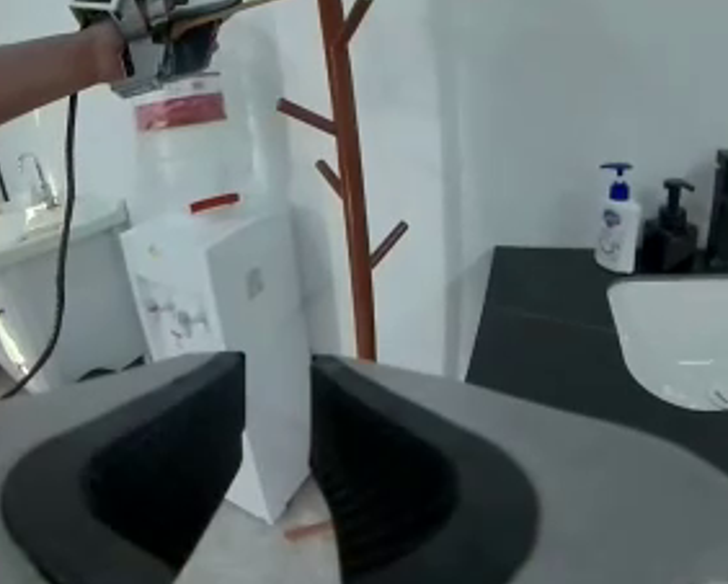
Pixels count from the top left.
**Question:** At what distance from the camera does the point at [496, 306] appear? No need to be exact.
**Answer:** Approx. 59 cm

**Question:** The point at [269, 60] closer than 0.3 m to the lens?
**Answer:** No

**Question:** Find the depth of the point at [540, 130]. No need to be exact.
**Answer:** Approx. 63 cm

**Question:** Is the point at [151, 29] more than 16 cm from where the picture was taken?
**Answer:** Yes

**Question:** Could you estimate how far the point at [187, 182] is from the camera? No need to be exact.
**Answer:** Approx. 72 cm

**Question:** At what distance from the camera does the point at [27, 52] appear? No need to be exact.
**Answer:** Approx. 26 cm

